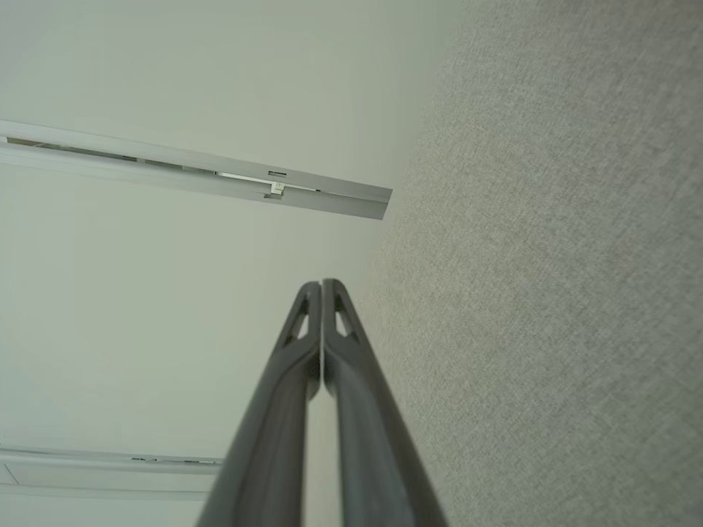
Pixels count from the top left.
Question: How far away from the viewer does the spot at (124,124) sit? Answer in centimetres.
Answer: 59.7

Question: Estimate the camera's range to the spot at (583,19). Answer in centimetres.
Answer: 18.3

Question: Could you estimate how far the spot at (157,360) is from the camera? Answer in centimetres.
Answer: 92.0

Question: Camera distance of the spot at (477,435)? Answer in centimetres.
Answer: 21.3

